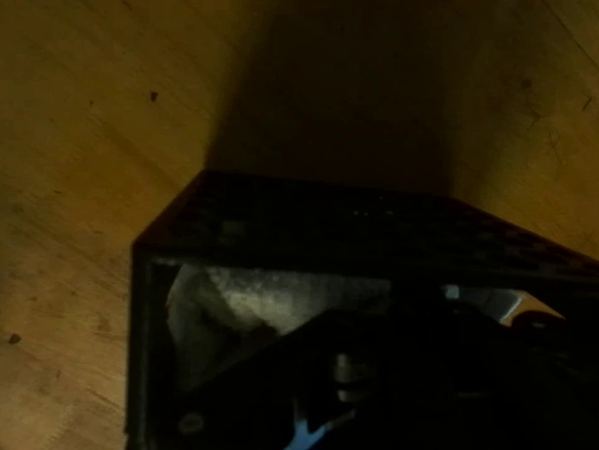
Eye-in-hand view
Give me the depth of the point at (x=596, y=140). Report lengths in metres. Around 0.246 metres
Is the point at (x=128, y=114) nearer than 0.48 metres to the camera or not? Yes
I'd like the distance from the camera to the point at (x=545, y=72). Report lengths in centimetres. Around 23.4 centimetres
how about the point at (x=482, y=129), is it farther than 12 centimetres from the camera Yes
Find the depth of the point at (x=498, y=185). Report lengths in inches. Around 9.8 inches
